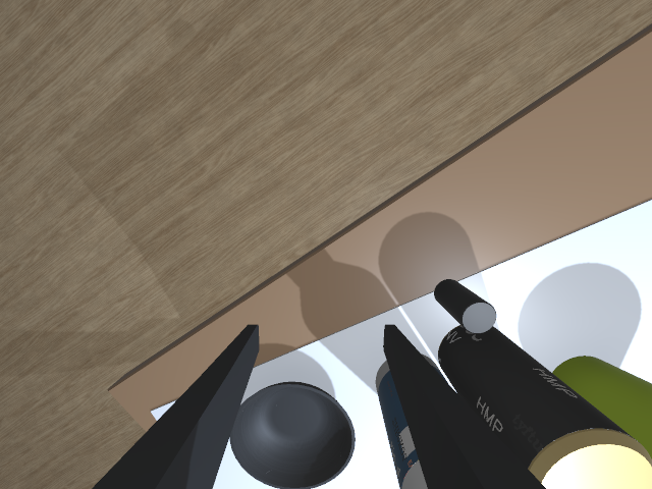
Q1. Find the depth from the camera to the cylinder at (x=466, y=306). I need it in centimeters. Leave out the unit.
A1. 19.0

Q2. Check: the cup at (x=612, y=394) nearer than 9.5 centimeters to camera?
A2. No

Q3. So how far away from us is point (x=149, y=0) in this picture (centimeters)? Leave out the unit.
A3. 88.2

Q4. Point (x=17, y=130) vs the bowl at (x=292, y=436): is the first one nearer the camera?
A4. No

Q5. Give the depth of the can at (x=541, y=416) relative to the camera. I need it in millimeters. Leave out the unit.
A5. 144

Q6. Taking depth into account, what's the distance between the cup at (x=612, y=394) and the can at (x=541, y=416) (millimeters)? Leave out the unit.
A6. 125

